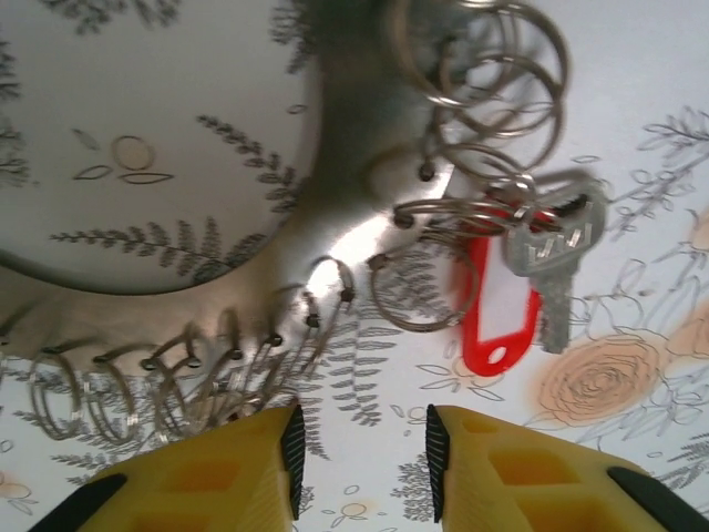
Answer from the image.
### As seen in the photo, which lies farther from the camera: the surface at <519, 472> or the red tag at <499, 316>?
The red tag at <499, 316>

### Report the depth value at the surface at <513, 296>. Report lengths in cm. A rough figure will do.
11 cm

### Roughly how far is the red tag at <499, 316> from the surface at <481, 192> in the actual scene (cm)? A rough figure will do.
4 cm

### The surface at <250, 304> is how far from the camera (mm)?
106 mm

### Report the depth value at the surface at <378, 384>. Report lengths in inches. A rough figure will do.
5 in

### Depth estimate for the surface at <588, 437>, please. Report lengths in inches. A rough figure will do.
6 in

